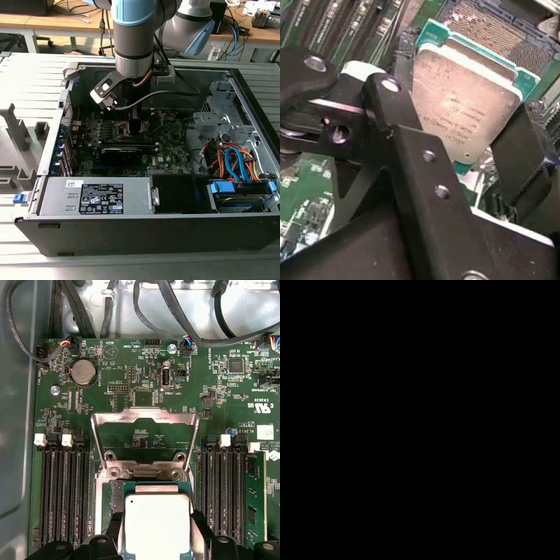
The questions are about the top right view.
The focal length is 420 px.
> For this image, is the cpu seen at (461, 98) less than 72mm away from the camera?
No.
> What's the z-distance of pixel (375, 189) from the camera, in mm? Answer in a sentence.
In camera coordinates, pixel (375, 189) has a depth of 94mm.
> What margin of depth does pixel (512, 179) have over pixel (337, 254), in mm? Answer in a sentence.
The camera's distance to pixel (512, 179) is greater than its distance to pixel (337, 254) by 71mm.
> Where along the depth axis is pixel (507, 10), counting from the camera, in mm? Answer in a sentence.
Pixel (507, 10) lies at roughly 155mm from the camera.
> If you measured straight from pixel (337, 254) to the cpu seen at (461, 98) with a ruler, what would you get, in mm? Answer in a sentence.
The 3D distance between pixel (337, 254) and the cpu seen at (461, 98) comes to 90mm.
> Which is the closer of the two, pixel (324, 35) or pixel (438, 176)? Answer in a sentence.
In the comparison between pixel (324, 35) and pixel (438, 176), the closer to the camera is pixel (438, 176).
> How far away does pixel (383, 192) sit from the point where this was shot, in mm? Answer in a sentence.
Along the camera's viewing axis, pixel (383, 192) is 92mm out.
